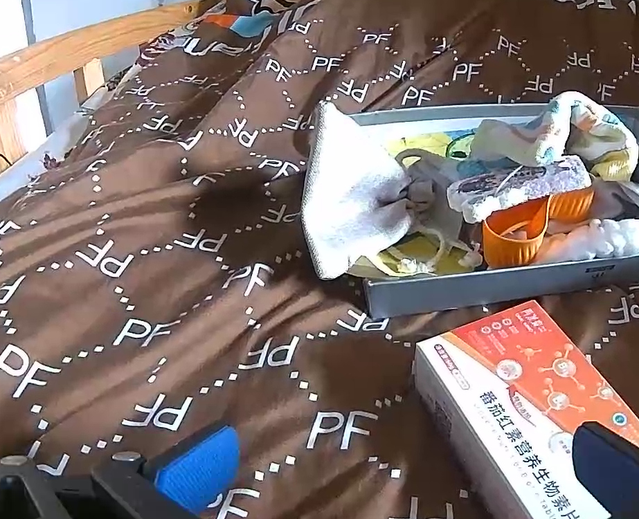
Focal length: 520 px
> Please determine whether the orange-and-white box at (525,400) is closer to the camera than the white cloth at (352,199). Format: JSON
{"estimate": true}
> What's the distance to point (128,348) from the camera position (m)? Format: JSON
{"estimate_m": 0.271}
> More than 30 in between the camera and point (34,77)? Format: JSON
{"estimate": false}
